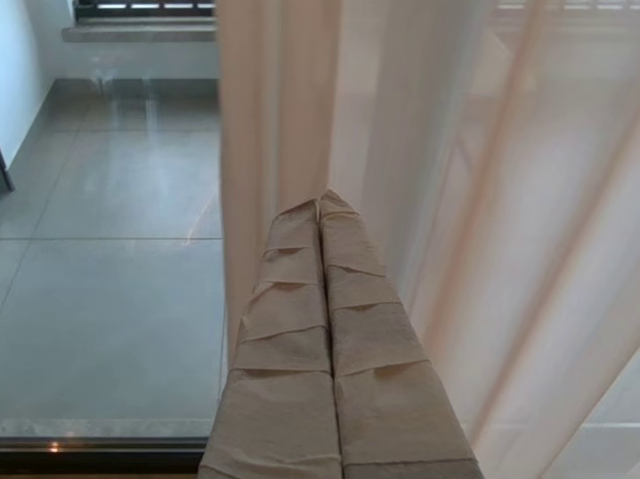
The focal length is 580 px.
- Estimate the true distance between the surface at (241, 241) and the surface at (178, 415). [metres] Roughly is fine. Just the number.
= 0.9
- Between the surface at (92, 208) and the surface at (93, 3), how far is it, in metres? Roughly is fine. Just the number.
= 0.7
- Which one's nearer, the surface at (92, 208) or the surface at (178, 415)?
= surface at (178, 415)
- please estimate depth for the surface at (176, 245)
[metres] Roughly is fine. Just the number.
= 1.5
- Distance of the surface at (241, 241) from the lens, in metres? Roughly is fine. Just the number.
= 0.5
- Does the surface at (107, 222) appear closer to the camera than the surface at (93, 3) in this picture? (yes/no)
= Yes
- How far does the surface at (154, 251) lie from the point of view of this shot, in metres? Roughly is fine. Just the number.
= 1.5
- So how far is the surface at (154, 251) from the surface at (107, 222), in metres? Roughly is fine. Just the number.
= 0.2
